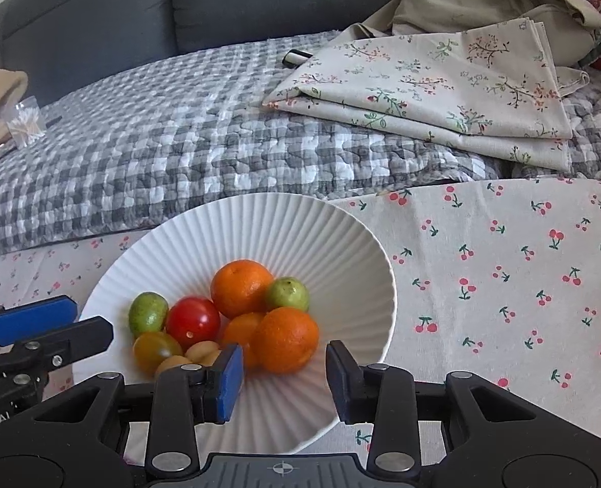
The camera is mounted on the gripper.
pixel (260, 97) depth from viewpoint: 42.2 centimeters.
spatial distance pixel (146, 65) to pixel (389, 420): 86.6 centimeters.
camera-to-pixel (146, 65) distance: 73.1 centimeters.
